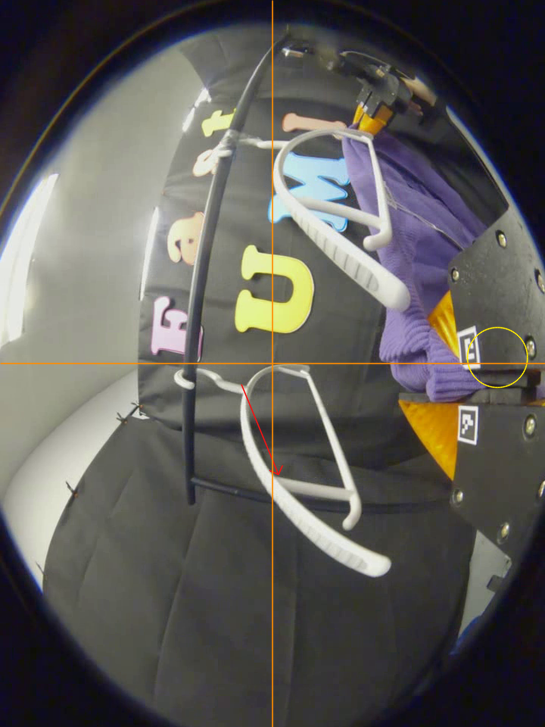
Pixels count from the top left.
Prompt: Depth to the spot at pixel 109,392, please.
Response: It's about 173.5 centimeters away.

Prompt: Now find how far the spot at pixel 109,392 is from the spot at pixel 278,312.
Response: I get 198.0 centimeters.

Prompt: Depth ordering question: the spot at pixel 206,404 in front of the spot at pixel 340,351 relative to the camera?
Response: No

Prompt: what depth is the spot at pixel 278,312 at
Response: Looks like 85.7 centimeters.

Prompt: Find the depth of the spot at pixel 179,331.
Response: 99.0 centimeters from the camera.

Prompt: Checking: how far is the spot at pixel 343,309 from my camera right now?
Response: Its depth is about 78.3 centimeters.

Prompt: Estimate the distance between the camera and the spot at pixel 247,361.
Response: About 93.3 centimeters from the camera.

